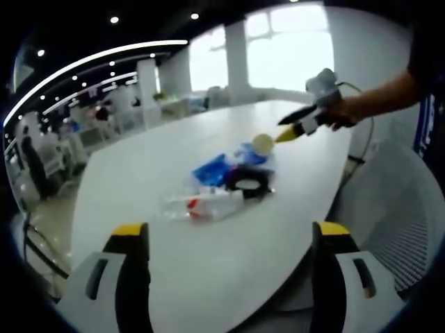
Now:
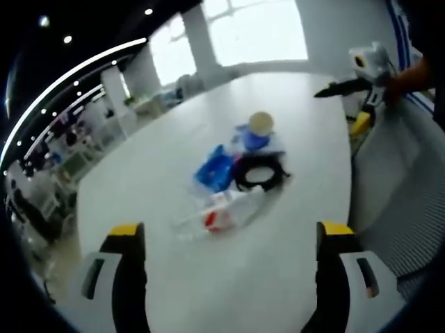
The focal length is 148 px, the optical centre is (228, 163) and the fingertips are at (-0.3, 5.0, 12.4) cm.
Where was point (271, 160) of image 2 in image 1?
[261, 176]
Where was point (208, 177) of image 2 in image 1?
[204, 176]
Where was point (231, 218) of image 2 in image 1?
[211, 209]
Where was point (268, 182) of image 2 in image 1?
[251, 191]
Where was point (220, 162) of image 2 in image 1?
[217, 167]
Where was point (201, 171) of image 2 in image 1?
[199, 170]
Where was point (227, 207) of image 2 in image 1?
[209, 198]
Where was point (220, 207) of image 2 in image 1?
[203, 197]
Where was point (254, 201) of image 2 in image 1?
[234, 201]
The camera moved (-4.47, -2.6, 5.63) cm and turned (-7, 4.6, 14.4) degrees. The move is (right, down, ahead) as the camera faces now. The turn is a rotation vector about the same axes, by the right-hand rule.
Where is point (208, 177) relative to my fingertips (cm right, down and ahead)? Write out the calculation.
Match in image 1: (204, 176)
Lens distortion: small
With the camera's turn undone = (204, 176) rotated by (7, -4.6, -14.4) degrees = (194, 165)
Parallax in x = 194 − 208 = -14 px
Pixels from centre = 194 − 228 = -34 px
Depth = (focal length × move right − pixels from centre × move ahead) / parallax = (148 × (-4.47) − (-34) × 5.63) / (-14) = (-661.56 − (-191.42)) / (-14) = -470.14 / (-14) = 33.6 cm
Right of the camera ≈ -4.5 cm
Down from the camera ≈ 3.4 cm
Offset = (right, down, depth) − fingertips = (-4.5, 3.4, 33.6) − (-0.3, 5.0, 12.4) = (-4.2, -1.6, 21.2) cm
Would the fingertips close on that exact spot? no
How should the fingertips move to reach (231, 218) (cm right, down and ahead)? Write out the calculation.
Match in image 1: (211, 209)
Lens distortion: small
With the camera's turn undone = (211, 209) rotated by (7, -4.6, -14.4) degrees = (209, 194)
Parallax in y = 194 − 218 = -24 px
Pixels from centre = 194 − 163 = 31 px
Depth = (focal length × move down − pixels from centre × move ahead) / parallax = (148 × (-2.6) − 31 × 5.63) / (-24) = (-384.8 − 174.53) / (-24) = -559.33 / (-24) = 23.3 cm
Right of the camera ≈ 0.6 cm
Down from the camera ≈ 9.1 cm
Offset = (right, down, depth) − fingertips = (0.6, 9.1, 23.3) − (-0.3, 5.0, 12.4) = (0.9, 4.1, 10.9) cm
Would the fingertips close on that exact spot? no
